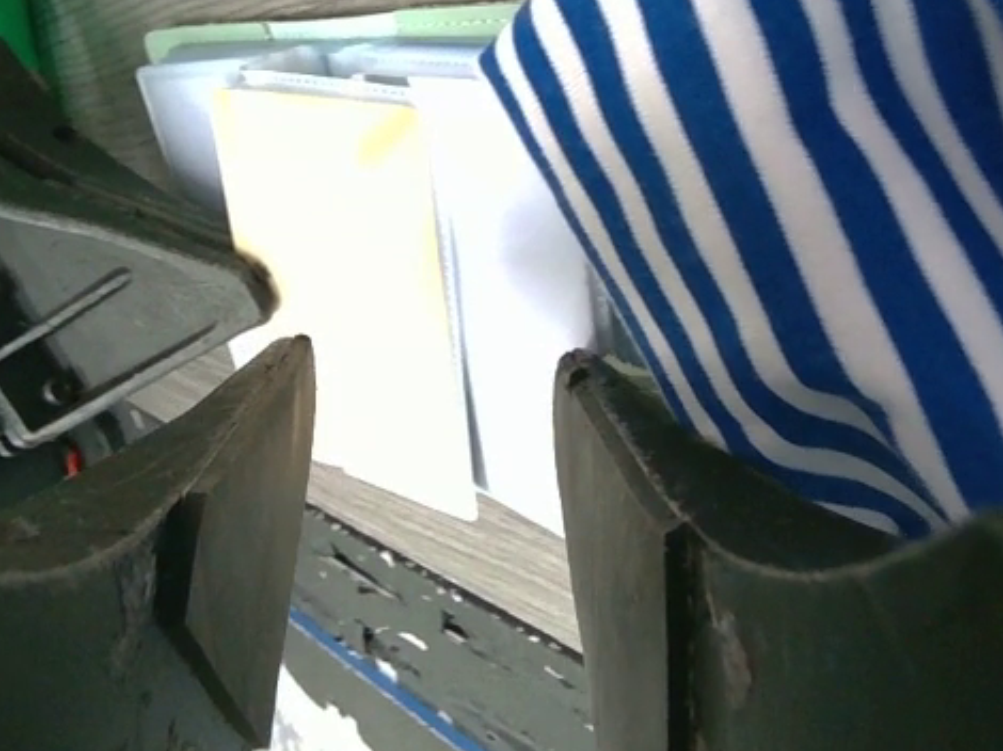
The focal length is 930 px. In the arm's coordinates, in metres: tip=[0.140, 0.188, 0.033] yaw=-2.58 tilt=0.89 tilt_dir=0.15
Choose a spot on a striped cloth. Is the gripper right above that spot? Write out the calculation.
Striped cloth: at (922, 62)
Where the gripper would land: (508, 326)
Offset right in the picture ≈ 0.058 m
Offset up in the picture ≈ 0.064 m
Picture right, in the arm's axes = (cos(yaw), sin(yaw)) = (cos(-2.58), sin(-2.58)) = (-0.846, -0.533)
Picture up, in the arm's axes = (-sin(yaw), cos(yaw)) = (0.533, -0.846)
Move = offset right × picture right + offset up × picture up = 0.058 × (-0.846, -0.533) + 0.064 × (0.533, -0.846) = (-0.015, -0.085) m
Goal = tip + move = (0.140, 0.188) + (-0.015, -0.085) = (0.125, 0.103) m
Distance to move = √((-0.015)² + (-0.085)²) = 0.086 m
Lined up (within 0.02 m)? 0.086 ≥ 0.02, so no
